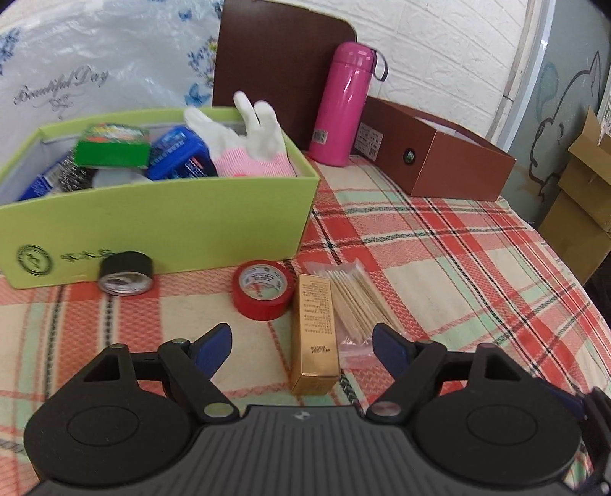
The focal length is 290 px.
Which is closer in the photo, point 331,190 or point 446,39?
point 331,190

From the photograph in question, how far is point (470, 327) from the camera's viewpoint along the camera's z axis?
0.24 m

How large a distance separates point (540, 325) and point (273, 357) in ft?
1.09

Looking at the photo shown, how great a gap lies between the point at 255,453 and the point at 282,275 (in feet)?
0.57

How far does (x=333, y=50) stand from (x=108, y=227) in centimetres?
40.2

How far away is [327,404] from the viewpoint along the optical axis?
0.541 feet

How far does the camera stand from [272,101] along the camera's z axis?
15.18 inches

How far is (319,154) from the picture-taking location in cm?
40.3

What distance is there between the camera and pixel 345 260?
0.27 metres

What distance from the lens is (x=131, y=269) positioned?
176 mm

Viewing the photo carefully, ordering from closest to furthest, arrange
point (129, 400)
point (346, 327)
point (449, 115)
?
1. point (129, 400)
2. point (346, 327)
3. point (449, 115)

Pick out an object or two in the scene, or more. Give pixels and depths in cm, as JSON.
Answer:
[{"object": "gold box", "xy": [315, 335], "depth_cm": 17.0}, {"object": "checked bench", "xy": [458, 267], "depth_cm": 30.5}, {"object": "red tape roll", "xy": [261, 290], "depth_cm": 20.5}, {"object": "green box", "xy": [153, 225], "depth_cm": 17.5}, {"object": "black tape roll", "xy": [125, 272], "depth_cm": 17.4}]

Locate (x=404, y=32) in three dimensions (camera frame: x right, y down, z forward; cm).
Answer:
(18.9, -41.2, 37.0)

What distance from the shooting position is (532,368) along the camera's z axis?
20.4cm

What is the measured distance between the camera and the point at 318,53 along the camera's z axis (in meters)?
0.35

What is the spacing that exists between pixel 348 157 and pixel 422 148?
0.382 feet

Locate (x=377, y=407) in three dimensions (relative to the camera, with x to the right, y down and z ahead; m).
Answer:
(0.019, 0.036, 0.060)

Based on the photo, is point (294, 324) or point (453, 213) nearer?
point (294, 324)
